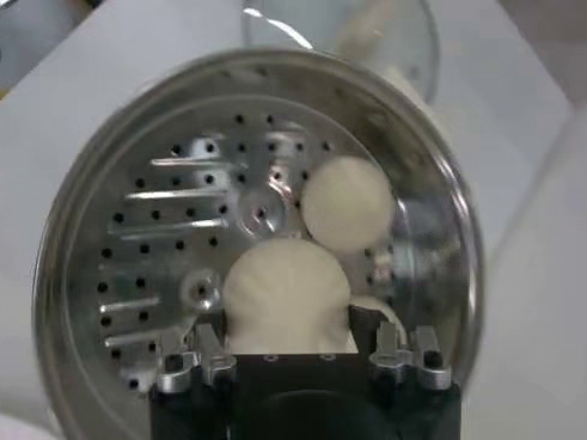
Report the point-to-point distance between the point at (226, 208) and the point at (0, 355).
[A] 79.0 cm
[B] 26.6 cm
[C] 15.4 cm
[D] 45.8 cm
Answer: [B] 26.6 cm
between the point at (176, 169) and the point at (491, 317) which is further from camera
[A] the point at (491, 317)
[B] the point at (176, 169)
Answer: [A] the point at (491, 317)
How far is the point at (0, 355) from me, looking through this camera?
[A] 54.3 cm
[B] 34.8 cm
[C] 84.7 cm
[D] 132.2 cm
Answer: [B] 34.8 cm
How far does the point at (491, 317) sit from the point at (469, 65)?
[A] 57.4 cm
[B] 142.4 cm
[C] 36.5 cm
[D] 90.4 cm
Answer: [C] 36.5 cm
